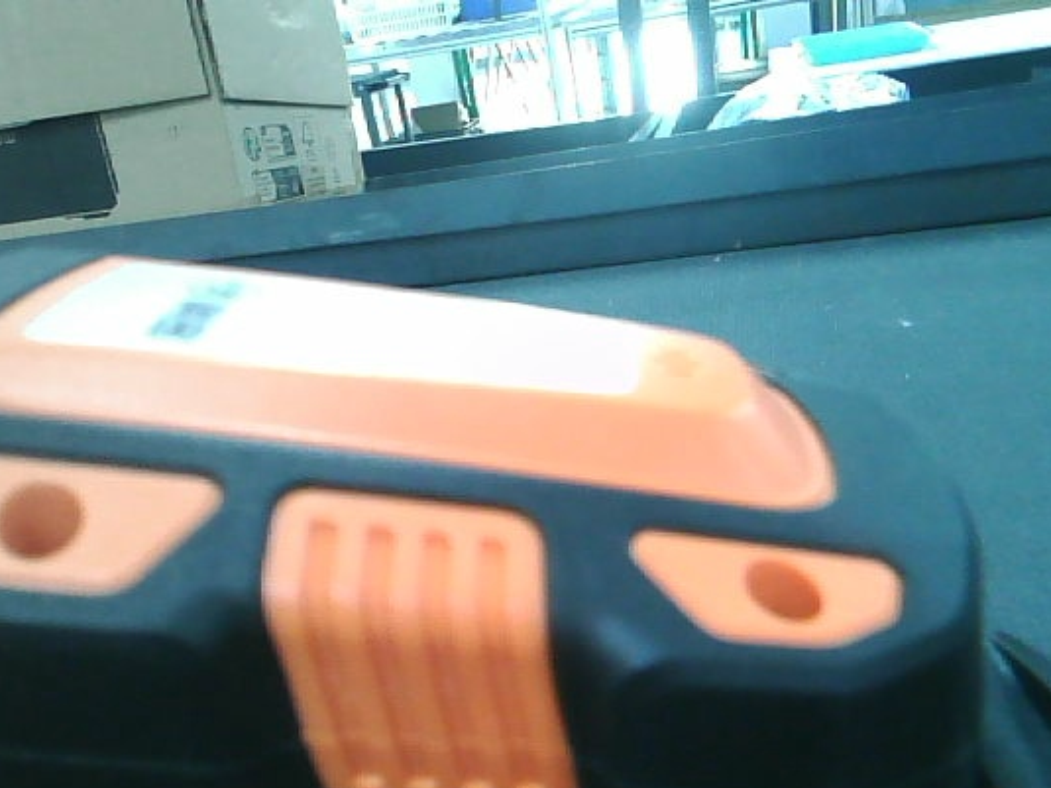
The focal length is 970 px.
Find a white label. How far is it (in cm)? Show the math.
Location: (252, 319)
Edges: (65, 298), (641, 363)
Size in the image = √((641 - 65)² + (363 - 298)²) = 580 px
Physical size ≈ 4.9 cm
Depth = focal length × physical size / size in the image = 970 × 4.9 / 580 = 8.2 cm
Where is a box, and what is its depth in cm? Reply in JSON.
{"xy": [91, 112], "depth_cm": 78.6}
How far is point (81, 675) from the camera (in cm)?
6.3
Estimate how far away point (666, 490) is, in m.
0.073
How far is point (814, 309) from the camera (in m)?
0.595
